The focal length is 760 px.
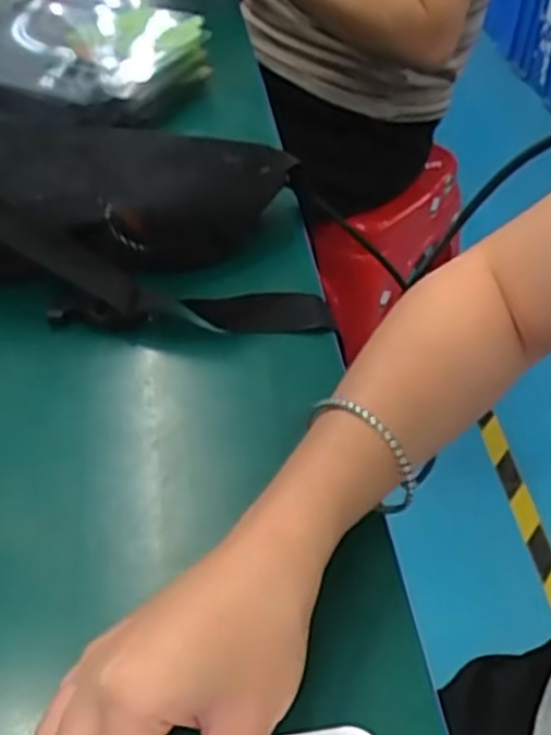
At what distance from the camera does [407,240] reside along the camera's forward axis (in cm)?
107.7

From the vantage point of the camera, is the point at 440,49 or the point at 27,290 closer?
the point at 27,290

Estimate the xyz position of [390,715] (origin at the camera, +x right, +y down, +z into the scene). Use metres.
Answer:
(0.046, 0.140, 0.298)

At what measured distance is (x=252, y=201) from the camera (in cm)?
52.8

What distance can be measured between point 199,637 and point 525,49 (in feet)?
7.320

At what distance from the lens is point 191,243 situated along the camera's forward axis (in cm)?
50.4

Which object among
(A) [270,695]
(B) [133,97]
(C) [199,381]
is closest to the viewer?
(A) [270,695]

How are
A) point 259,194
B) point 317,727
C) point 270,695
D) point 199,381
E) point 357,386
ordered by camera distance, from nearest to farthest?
point 270,695 < point 317,727 < point 357,386 < point 199,381 < point 259,194

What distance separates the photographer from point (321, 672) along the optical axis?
305mm

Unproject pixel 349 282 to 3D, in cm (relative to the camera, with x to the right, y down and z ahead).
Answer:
(10.3, -11.9, 109.0)

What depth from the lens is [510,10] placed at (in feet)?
6.986

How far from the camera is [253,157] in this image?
0.537m

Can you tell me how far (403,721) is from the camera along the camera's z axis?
0.974ft

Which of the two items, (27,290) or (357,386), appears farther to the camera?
(27,290)

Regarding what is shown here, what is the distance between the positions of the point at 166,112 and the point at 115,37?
9.1cm

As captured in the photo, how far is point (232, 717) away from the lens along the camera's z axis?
253 millimetres

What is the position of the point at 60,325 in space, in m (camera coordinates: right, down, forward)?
(-0.132, -0.026, 0.460)

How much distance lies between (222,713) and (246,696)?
0.40 inches

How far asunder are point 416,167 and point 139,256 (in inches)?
25.93

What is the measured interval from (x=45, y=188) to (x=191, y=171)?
9.6 centimetres

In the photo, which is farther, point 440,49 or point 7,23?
point 440,49

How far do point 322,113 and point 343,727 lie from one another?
0.754 m

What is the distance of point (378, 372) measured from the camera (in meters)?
0.357
